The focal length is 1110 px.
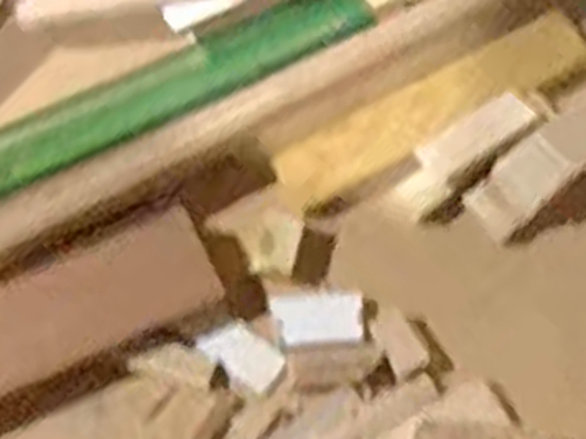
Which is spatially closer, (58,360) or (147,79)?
(58,360)

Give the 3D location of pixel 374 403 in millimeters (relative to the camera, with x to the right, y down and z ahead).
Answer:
(43, 97, 591)

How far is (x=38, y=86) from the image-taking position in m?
0.646

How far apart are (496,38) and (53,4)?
261 mm

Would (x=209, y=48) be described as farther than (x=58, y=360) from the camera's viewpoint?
Yes

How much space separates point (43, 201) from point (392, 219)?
19.4 cm

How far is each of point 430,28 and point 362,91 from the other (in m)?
0.054

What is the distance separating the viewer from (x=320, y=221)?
632 mm

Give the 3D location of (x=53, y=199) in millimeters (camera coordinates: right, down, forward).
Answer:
(-129, -11, 595)

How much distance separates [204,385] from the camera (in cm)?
59.7

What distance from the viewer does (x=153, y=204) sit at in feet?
2.025

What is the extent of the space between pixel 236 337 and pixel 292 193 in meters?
0.089

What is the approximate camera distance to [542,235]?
2.102 feet

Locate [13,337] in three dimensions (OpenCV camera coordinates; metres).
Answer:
(-0.144, 0.061, 0.574)

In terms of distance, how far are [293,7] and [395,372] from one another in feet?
0.720

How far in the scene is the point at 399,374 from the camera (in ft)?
1.963

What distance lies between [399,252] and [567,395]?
120 mm

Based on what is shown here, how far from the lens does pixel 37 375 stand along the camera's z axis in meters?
0.575

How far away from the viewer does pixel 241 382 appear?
1.961ft

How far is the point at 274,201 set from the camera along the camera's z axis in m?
0.632
